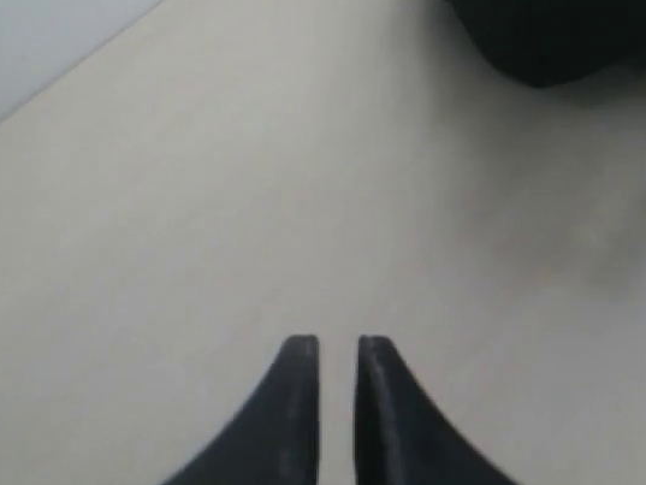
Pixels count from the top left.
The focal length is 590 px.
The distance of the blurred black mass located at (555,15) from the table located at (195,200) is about 35.7cm.
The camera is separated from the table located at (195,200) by 56.1cm.
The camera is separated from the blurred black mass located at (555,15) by 49.1cm.
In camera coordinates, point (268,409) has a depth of 8.8cm.
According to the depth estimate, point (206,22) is 66.3cm from the camera.
